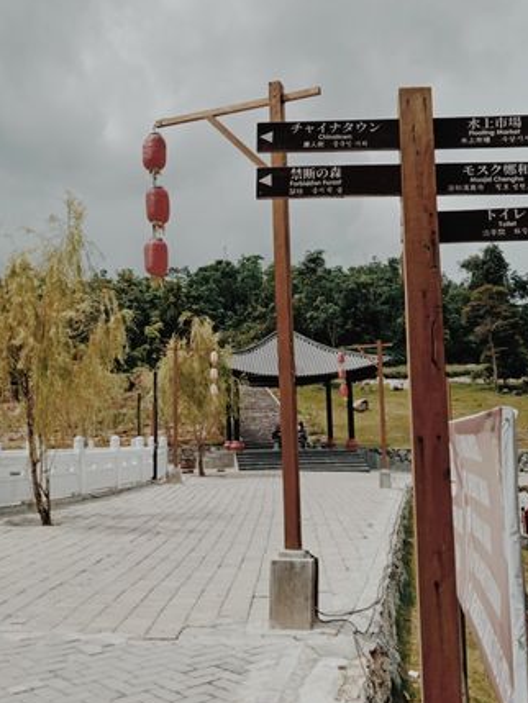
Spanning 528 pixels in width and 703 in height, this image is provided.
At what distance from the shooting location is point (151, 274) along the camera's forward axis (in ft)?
25.5

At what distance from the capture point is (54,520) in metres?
12.8

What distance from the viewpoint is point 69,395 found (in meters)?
12.3

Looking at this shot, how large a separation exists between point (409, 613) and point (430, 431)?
5879 mm

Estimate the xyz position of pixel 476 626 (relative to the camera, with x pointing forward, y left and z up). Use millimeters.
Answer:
(3171, -924, -1193)

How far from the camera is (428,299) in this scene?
318cm

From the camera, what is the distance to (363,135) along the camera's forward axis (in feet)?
11.0

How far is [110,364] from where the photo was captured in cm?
1359

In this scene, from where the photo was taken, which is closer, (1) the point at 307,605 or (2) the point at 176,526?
(1) the point at 307,605

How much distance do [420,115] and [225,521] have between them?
1035 cm

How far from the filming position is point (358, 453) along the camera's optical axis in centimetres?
2867

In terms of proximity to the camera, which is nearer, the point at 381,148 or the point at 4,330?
the point at 381,148

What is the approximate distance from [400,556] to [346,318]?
63.0 meters

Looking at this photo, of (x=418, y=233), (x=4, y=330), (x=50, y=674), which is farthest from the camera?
(x=4, y=330)

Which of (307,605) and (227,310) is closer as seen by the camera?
(307,605)

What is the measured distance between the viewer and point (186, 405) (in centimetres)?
2566

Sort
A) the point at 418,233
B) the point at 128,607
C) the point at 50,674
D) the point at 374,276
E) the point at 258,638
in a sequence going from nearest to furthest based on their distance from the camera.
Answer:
1. the point at 418,233
2. the point at 50,674
3. the point at 258,638
4. the point at 128,607
5. the point at 374,276

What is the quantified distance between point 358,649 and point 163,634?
60.8 inches

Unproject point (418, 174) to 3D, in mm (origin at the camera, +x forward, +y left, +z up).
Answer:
(3257, -729, 834)

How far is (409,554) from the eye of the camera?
1192cm

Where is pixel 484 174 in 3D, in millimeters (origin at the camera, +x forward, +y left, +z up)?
(3265, -1038, 835)

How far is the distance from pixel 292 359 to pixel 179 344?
20.1 meters

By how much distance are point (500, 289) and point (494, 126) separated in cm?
5709
